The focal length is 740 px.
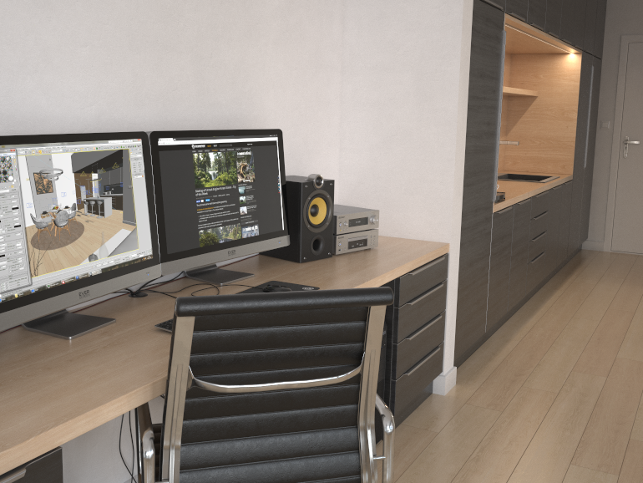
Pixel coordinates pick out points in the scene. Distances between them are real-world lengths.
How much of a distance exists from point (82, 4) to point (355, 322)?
126 centimetres

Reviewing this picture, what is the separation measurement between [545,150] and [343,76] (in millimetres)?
3404

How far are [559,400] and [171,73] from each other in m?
2.40

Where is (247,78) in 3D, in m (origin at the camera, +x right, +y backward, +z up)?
(-0.29, -2.92, 0.65)

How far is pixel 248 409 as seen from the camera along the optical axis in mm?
1659

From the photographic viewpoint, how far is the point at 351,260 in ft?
10.1

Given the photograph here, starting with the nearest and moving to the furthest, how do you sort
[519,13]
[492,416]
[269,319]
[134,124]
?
[269,319]
[134,124]
[492,416]
[519,13]

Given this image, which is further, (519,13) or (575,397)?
(519,13)

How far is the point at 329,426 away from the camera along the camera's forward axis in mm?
1741

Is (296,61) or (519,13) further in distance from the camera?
(519,13)

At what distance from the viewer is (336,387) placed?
5.60 feet

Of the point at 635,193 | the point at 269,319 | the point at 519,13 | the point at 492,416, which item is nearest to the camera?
the point at 269,319

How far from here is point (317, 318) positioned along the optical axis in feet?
5.23

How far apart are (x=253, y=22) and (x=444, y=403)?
6.38 feet

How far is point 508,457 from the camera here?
9.87ft

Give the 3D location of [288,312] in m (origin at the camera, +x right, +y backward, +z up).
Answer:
(-0.07, -1.57, -0.15)

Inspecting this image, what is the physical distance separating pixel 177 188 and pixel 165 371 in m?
0.84

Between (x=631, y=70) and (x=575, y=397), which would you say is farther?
(x=631, y=70)

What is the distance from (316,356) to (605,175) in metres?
6.55

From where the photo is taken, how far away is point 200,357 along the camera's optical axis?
156cm

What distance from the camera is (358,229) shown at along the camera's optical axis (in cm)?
322

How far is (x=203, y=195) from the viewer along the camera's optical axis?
252cm

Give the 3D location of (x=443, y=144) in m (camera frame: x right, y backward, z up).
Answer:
(0.57, -3.46, 0.46)
